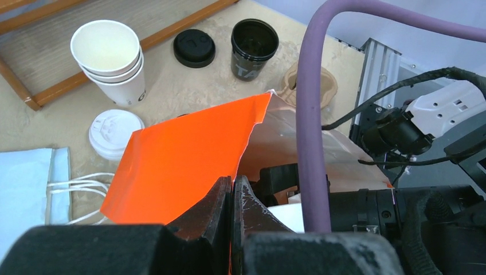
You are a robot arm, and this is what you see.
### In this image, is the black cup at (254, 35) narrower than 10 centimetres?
Yes

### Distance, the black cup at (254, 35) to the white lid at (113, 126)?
30.9 centimetres

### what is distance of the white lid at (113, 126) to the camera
42.1 centimetres

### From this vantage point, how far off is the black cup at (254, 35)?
48.1 centimetres

